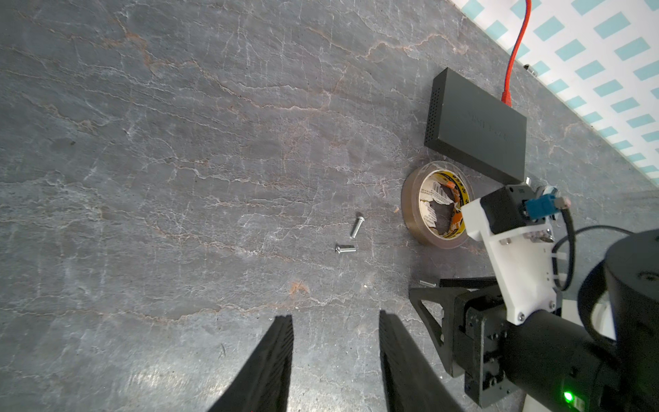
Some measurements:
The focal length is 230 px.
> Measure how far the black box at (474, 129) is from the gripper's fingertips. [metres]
0.313 m
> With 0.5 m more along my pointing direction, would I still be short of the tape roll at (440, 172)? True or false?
false
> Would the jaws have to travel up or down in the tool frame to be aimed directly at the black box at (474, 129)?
up
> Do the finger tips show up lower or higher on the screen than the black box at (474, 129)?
lower
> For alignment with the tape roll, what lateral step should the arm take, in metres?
right: 0.134 m
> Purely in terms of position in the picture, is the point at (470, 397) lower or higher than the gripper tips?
lower
